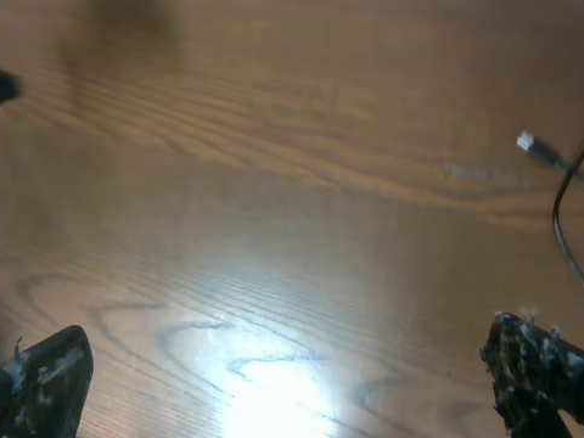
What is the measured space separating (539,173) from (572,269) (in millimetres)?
98

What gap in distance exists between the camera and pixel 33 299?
0.506 metres

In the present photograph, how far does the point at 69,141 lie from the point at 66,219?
10.0 centimetres

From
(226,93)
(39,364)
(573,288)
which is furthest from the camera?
(226,93)

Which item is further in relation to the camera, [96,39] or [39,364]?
[96,39]

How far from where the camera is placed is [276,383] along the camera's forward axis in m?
0.444

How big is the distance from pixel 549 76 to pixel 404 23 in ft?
0.496

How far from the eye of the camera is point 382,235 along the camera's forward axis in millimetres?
422

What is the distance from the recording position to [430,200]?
41.3 cm

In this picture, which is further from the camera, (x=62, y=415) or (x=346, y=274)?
(x=346, y=274)

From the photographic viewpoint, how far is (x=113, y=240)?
1.584 feet

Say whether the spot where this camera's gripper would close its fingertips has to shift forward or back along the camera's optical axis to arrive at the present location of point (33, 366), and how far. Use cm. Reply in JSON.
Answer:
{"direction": "back", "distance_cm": 2.2}

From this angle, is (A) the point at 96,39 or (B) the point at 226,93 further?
(A) the point at 96,39

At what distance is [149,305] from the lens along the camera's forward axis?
1.555 feet

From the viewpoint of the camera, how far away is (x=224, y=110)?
45.6 cm

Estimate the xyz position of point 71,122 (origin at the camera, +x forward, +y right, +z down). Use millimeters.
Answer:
(495, -284, -124)

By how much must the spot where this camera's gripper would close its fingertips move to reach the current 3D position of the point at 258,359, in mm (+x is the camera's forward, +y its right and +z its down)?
(353, -34, 125)

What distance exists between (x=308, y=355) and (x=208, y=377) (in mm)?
123

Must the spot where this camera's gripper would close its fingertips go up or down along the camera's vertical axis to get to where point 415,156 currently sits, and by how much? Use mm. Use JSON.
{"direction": "up", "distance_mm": 100}

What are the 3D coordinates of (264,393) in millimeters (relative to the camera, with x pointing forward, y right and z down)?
(447, -31, 198)

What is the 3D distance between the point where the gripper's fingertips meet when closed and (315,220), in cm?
34.4

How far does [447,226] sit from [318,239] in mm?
134

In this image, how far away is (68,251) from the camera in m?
0.496

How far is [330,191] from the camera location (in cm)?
43.3

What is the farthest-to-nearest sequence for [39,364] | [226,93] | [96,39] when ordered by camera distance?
1. [96,39]
2. [226,93]
3. [39,364]

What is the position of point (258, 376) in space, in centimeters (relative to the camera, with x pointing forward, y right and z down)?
(44.8, -3.8, 17.9)

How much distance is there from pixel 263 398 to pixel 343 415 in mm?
91
